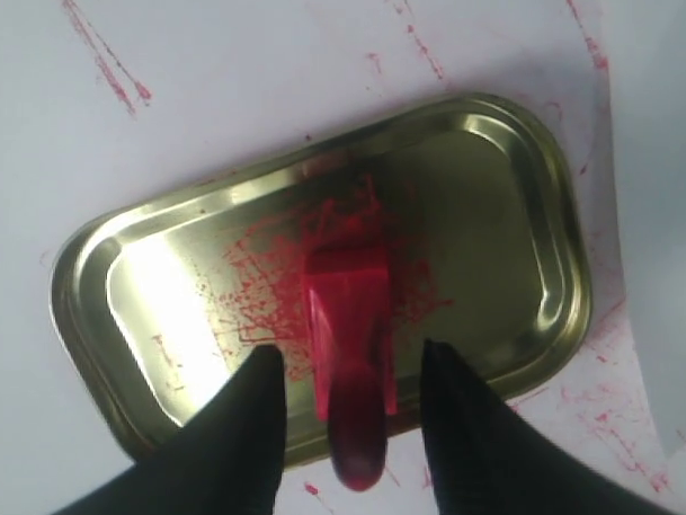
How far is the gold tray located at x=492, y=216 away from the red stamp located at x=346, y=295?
4.8 cm
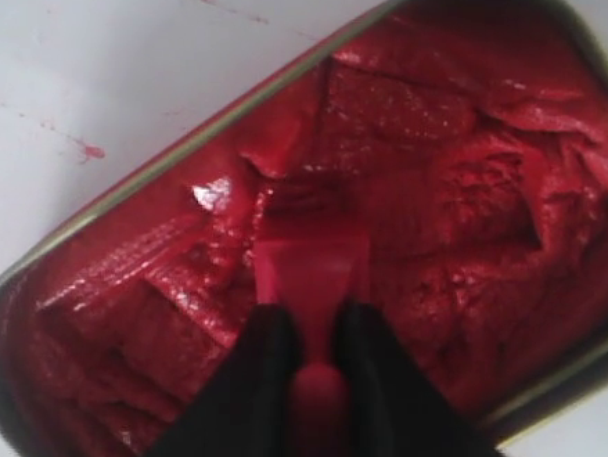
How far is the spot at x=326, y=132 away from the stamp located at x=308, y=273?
2.8 cm
